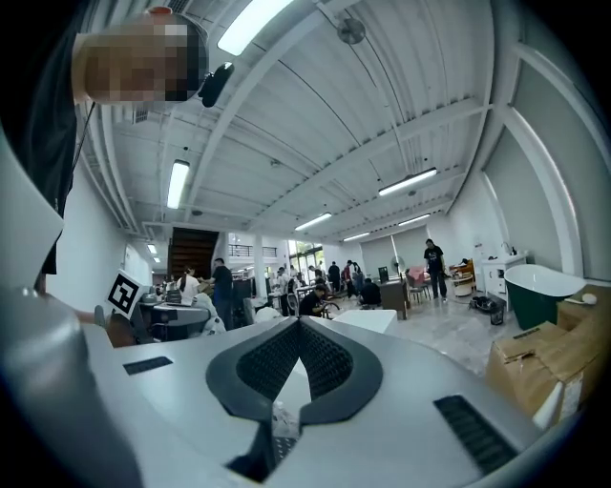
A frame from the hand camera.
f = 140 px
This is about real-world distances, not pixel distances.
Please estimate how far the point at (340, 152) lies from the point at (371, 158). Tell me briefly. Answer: Straight line: 0.56 metres.
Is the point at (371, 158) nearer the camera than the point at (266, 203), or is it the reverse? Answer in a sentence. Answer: The point at (371, 158) is in front.
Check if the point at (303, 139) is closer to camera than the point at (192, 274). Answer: yes
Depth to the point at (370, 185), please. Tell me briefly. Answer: About 2.74 metres.
